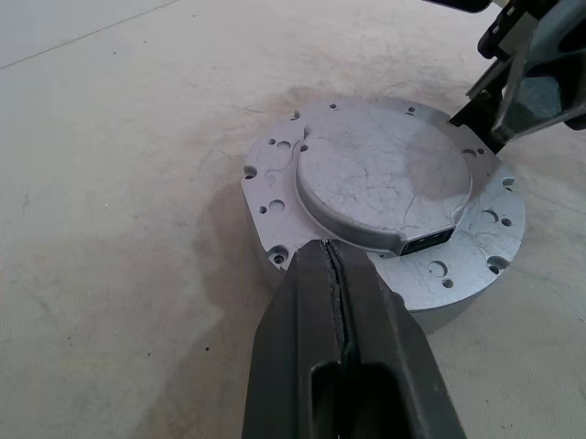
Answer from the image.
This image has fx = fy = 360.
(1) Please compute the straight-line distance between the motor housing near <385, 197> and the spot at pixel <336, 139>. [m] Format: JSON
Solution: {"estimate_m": 0.031}
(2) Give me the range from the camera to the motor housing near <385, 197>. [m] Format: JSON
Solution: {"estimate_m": 0.115}
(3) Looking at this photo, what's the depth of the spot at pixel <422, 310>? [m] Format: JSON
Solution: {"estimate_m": 0.103}
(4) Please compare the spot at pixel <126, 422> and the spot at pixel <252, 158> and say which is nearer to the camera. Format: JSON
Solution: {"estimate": "spot at pixel <126, 422>"}
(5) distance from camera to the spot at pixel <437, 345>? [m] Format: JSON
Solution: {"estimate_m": 0.121}
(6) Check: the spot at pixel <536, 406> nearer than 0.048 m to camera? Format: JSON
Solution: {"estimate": false}
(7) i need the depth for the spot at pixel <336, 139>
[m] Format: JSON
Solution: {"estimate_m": 0.132}
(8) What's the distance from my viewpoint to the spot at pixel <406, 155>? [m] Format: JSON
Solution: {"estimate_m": 0.126}
